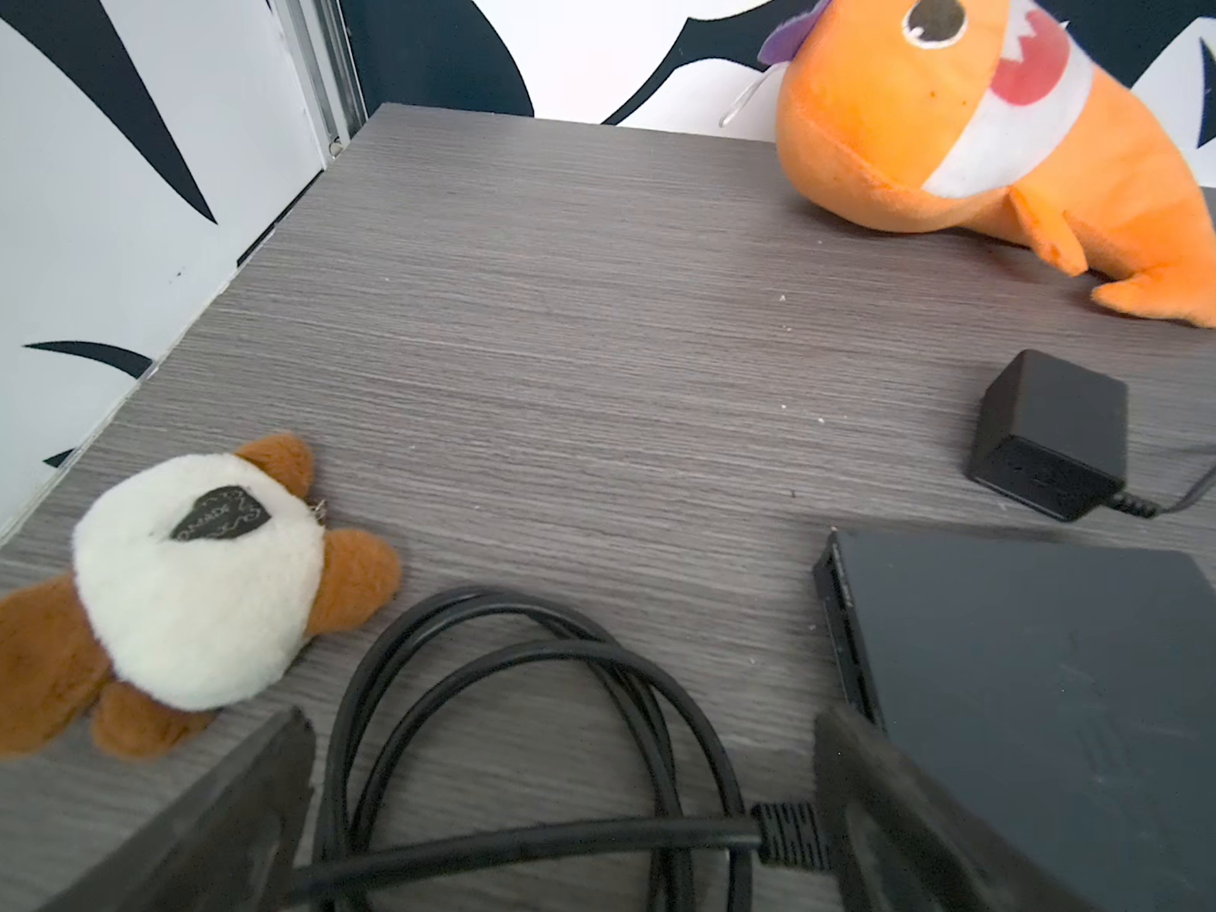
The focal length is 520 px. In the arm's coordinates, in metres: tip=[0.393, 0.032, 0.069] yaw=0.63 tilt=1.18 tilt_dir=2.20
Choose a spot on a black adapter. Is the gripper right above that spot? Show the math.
Black adapter: pixel (1051, 427)
Spot straight below the gripper: (549, 800)
Error right in the picture ≈ 0.171 m
Error up in the picture ≈ 0.096 m
Picture right, in the arm's axes = (cos(yaw), sin(yaw)) = (cos(0.63), sin(0.63)) = (0.808, 0.589)
Picture up, in the arm's axes = (-sin(yaw), cos(yaw)) = (-0.589, 0.808)
Move = error right · picture right + error up · picture up = 0.171 · (0.808, 0.589) + 0.096 · (-0.589, 0.808) = (0.082, 0.178) m
Target = tip + move = (0.393, 0.032) + (0.082, 0.178) = (0.475, 0.210) m
Distance to move = √(0.082² + 0.178²) = 0.196 m
Lined up (within 0.02 m)? 0.196 ≥ 0.02, so no
